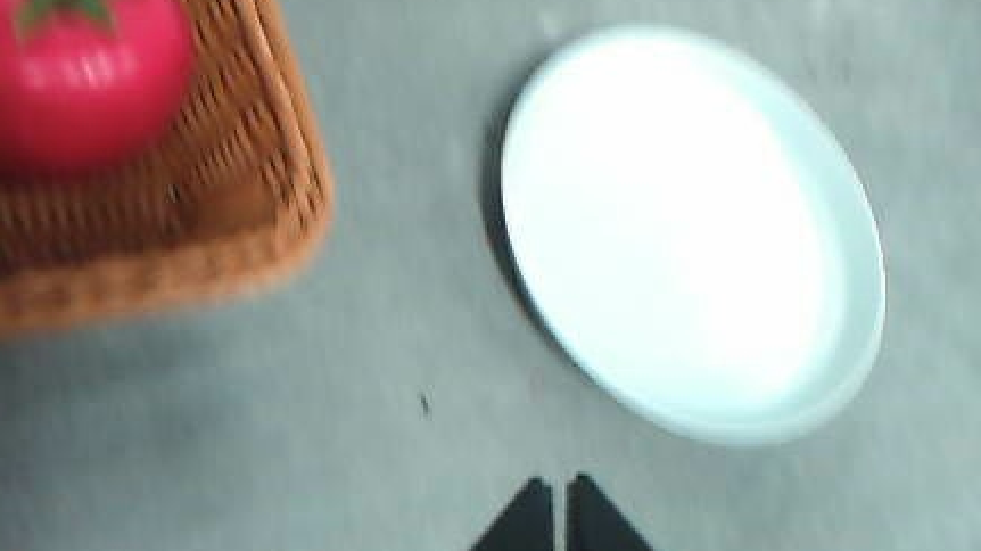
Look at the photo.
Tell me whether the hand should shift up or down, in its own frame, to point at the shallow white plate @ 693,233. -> down
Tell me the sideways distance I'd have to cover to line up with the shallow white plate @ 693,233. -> right 5.6cm
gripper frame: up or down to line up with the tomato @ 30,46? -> up
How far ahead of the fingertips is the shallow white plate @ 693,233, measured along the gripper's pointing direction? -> ~31.9cm
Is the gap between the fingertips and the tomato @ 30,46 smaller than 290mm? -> yes
